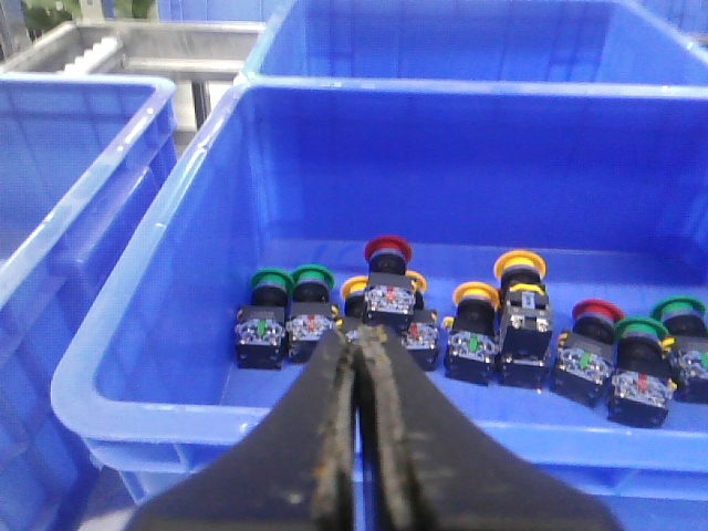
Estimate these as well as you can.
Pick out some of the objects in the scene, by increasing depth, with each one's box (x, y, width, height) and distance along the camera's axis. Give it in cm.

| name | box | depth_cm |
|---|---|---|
| blue plastic bin | [0, 74, 176, 457] | 47.0 |
| blue plastic bin | [52, 81, 656, 450] | 47.2 |
| blue plastic bin | [244, 0, 464, 85] | 64.8 |
| metal frame | [0, 21, 264, 106] | 99.8 |

